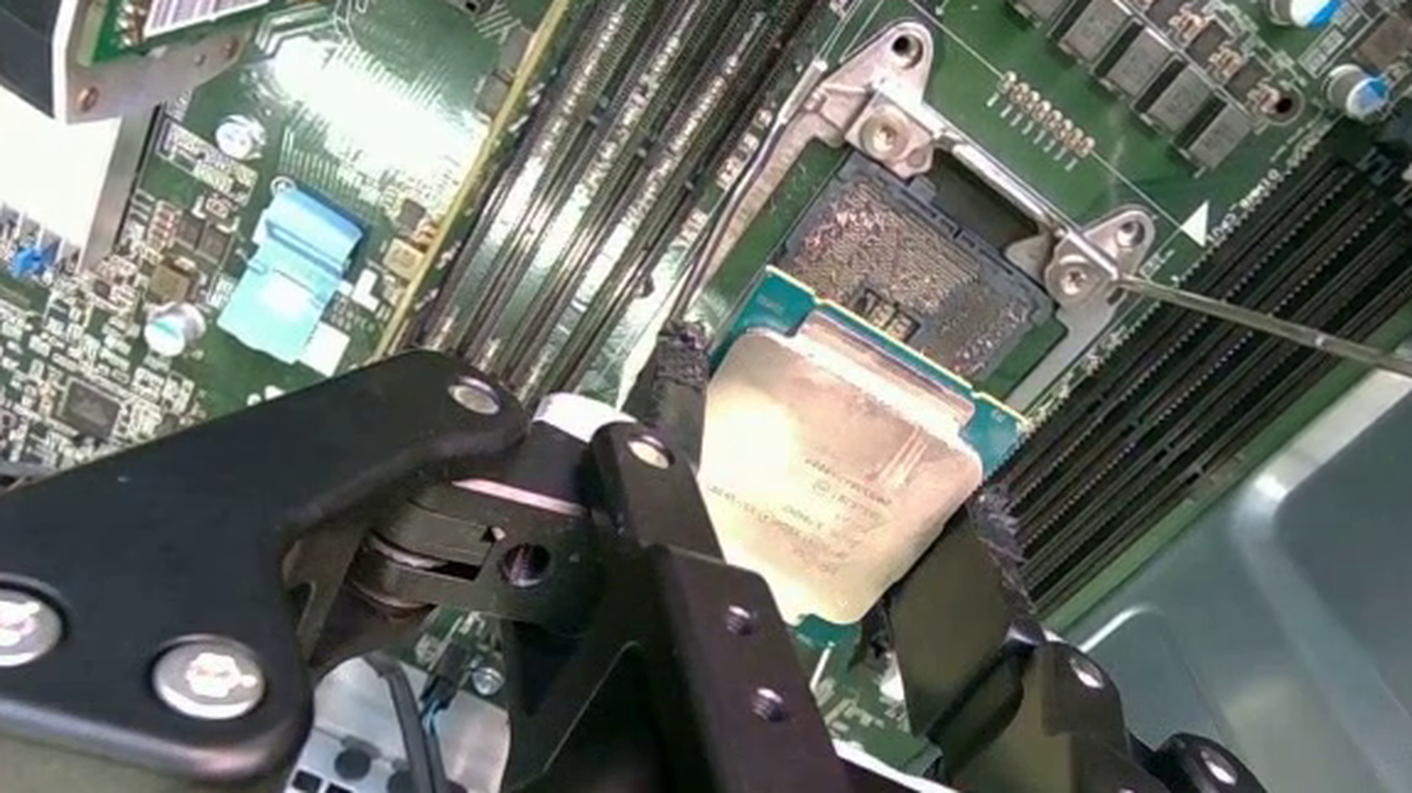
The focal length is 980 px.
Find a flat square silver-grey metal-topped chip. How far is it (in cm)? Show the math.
Pixel: (833, 470)
Edge pixels: (704, 396), (936, 534)
Apparent size = sqrt((936 - 704)**2 + (534 - 396)**2) = 270 px
Physical size ~ 4.2 cm
Distance = focal length * physical size / apparent size = 980 * 4.2 / 270 = 15.2 cm
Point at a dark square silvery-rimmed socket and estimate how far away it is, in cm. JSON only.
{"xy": [931, 259], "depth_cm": 18.8}
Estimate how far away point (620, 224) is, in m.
0.187
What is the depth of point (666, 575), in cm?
8.7
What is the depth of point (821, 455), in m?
0.142
